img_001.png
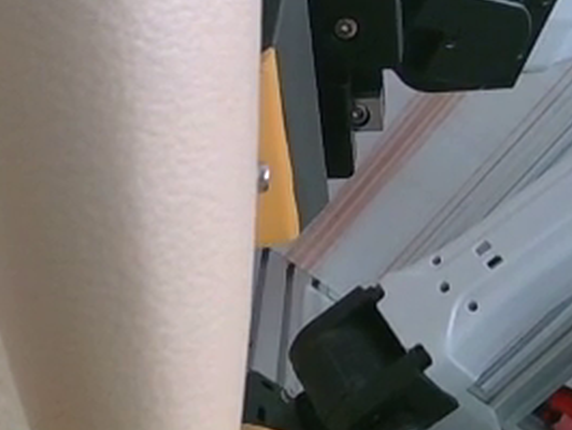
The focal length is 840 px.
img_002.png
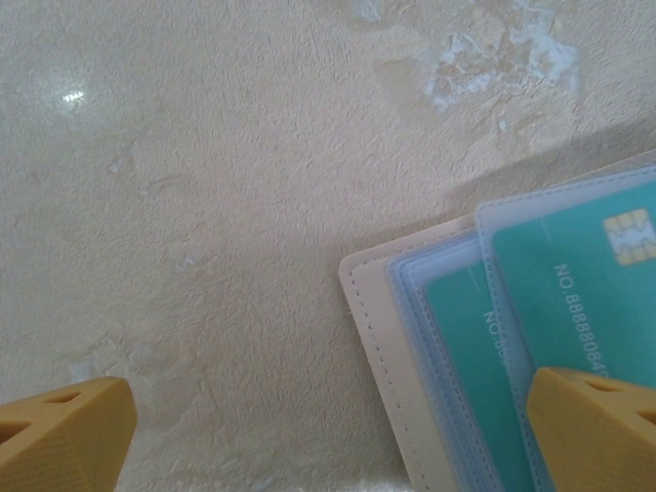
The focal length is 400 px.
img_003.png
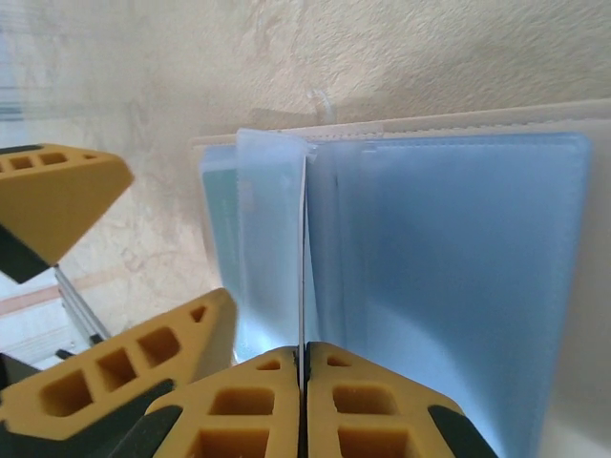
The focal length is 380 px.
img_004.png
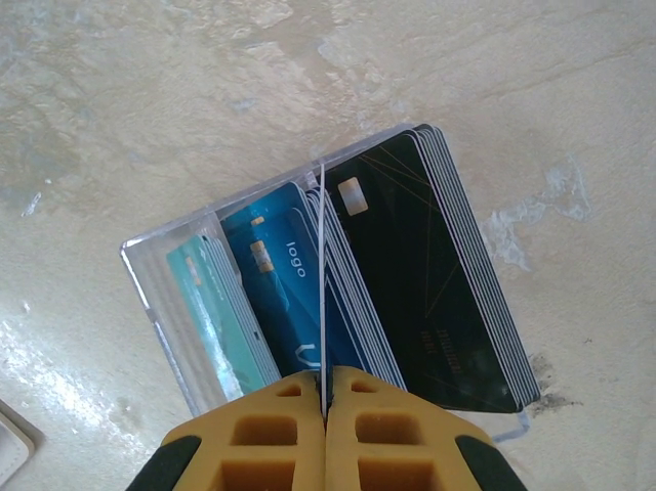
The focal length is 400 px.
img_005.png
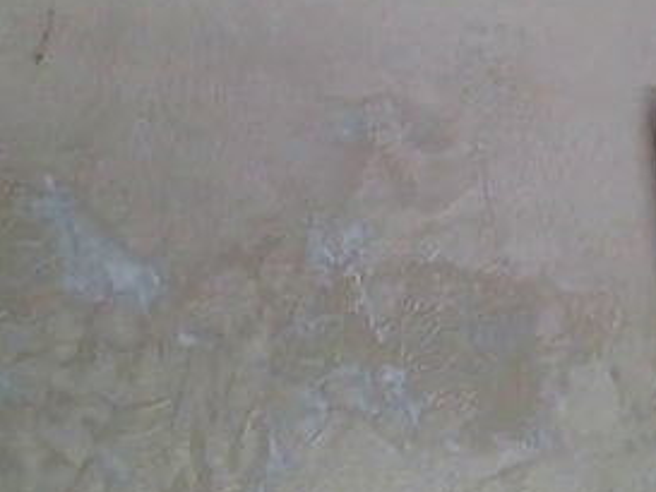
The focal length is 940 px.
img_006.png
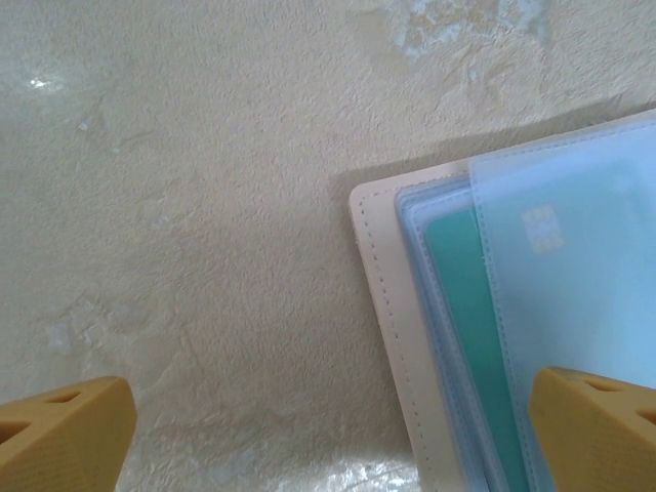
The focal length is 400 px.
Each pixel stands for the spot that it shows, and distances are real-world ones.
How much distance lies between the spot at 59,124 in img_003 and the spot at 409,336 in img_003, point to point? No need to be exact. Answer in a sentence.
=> distance from the spot at 59,124 in img_003 to the spot at 409,336 in img_003 is roughly 39 centimeters
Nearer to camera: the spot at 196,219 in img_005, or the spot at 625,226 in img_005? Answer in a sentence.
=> The spot at 196,219 in img_005 and the spot at 625,226 in img_005 differ in depth, and the closer of them is the spot at 196,219 in img_005.
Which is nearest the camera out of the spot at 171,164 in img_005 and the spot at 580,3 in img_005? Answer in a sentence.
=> Between the spot at 171,164 in img_005 and the spot at 580,3 in img_005, the one more in the foreground is the spot at 171,164 in img_005.
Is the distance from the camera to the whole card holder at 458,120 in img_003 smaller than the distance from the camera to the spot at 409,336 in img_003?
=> Yes.
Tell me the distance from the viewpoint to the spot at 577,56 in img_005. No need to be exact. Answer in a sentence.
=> Measured from the camera, the spot at 577,56 in img_005 is 25 centimeters away.
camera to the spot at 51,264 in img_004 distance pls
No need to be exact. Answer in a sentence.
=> The spot at 51,264 in img_004 has a depth from the camera of 17 centimeters.
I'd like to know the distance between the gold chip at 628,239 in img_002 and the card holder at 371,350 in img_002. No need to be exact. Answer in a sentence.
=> The gold chip at 628,239 in img_002 and the card holder at 371,350 in img_002 are 6 centimeters apart.
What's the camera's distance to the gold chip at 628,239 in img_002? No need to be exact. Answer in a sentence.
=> The gold chip at 628,239 in img_002 has a depth from the camera of 9 centimeters.
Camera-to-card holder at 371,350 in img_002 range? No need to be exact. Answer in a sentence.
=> The card holder at 371,350 in img_002 appears at a camera distance of 11 centimeters.
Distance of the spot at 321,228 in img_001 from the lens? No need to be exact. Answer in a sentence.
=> Seen from the camera, the spot at 321,228 in img_001 lies at a depth of 83 centimeters.
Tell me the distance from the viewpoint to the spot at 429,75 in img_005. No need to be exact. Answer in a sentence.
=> The spot at 429,75 in img_005 lies at roughly 24 centimeters from the camera.
